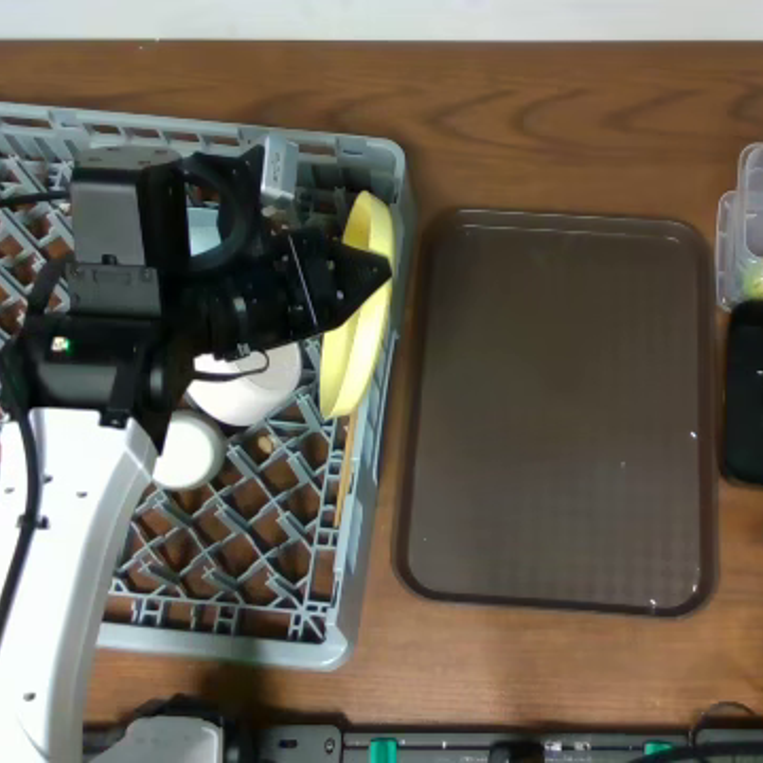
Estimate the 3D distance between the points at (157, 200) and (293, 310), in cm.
11.3
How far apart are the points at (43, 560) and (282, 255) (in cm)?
24.1
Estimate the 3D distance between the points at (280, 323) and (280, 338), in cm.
1.7
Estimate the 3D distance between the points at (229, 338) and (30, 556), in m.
0.197
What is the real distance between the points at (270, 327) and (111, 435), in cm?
16.3
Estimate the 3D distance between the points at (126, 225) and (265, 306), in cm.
11.1
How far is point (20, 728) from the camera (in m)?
0.405
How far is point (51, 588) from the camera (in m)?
0.436
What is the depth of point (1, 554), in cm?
44.3
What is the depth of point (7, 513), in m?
0.453
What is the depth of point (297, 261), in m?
0.591
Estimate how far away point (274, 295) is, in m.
0.606
